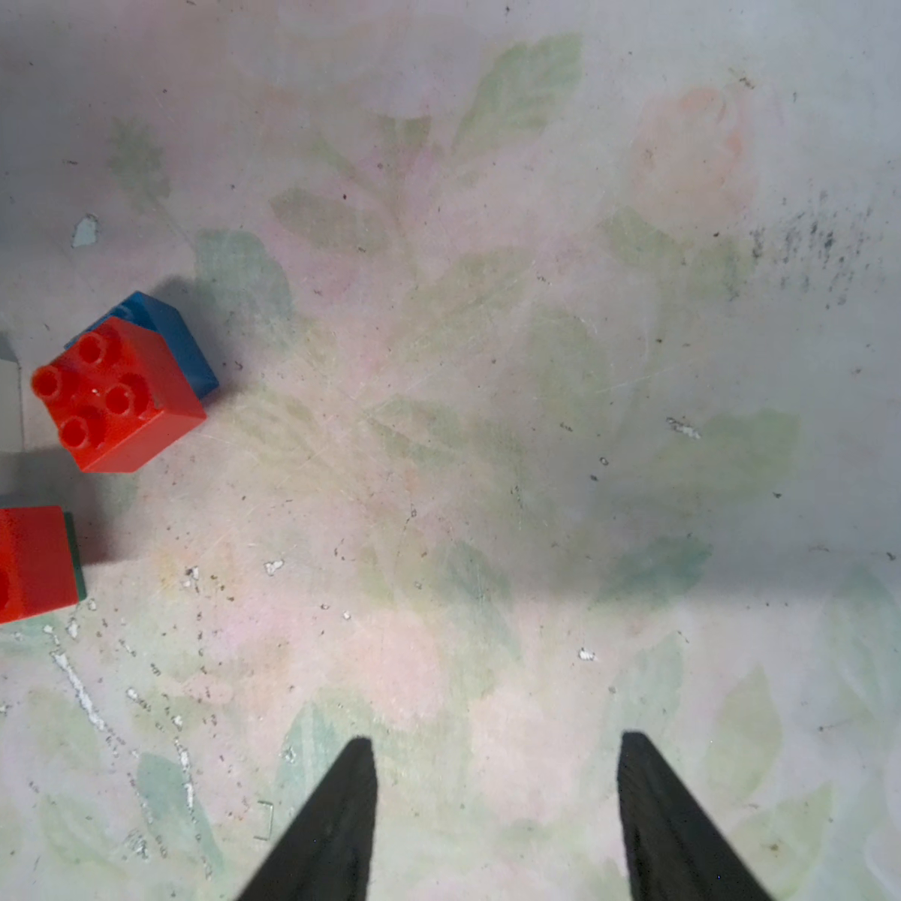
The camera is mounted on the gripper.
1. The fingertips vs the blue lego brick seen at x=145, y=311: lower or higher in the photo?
In the photo, the fingertips appear lower than the blue lego brick seen at x=145, y=311.
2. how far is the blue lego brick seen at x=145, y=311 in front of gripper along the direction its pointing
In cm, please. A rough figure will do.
11 centimeters from the fingertips.
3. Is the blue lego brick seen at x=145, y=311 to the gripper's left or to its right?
Confirmed: left.
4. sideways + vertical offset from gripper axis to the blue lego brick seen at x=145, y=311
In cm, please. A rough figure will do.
The gripper should go 11 centimeters to the left and 5 centimeters up.
